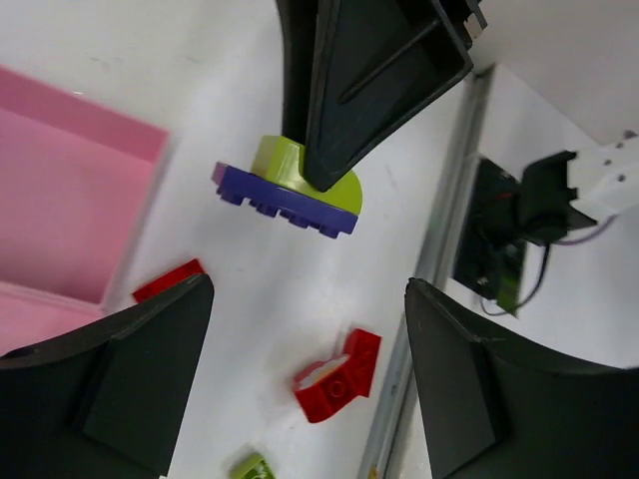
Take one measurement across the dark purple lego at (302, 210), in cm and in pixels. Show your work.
Physical size ≈ 6.6 cm
Edge pixels: (213, 178), (353, 229)
Apparent size = √((353 - 213)² + (229 - 178)²) = 149 px
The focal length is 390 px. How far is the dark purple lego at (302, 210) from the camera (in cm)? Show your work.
Depth = focal length × physical size / apparent size = 390 × 6.6 / 149 = 17.3 cm
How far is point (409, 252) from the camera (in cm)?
48.8
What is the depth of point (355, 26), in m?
0.152
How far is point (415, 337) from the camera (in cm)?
13.1
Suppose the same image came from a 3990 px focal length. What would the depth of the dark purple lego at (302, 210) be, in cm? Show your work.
Depth = focal length × physical size / apparent size = 3990 × 6.6 / 149 = 176.7 cm
